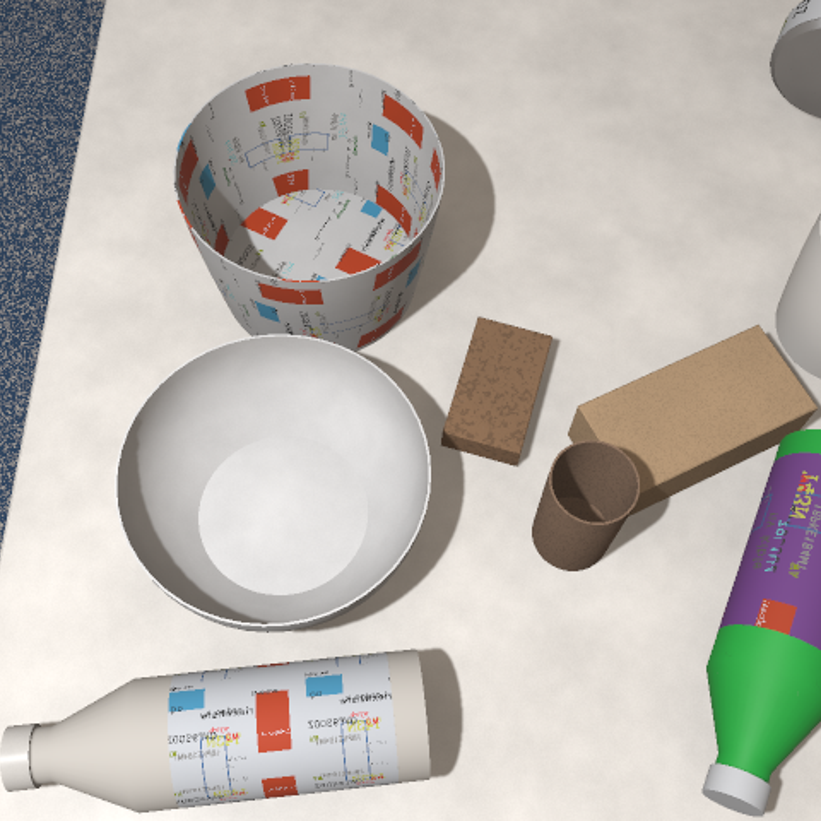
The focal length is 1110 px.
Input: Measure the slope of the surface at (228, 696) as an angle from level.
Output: ~23 deg
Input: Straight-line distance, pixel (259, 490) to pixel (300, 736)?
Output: ~15.8 centimeters
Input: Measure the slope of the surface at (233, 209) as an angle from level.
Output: ~82 deg
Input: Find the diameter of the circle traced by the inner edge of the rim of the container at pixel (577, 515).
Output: ~4.3 centimeters
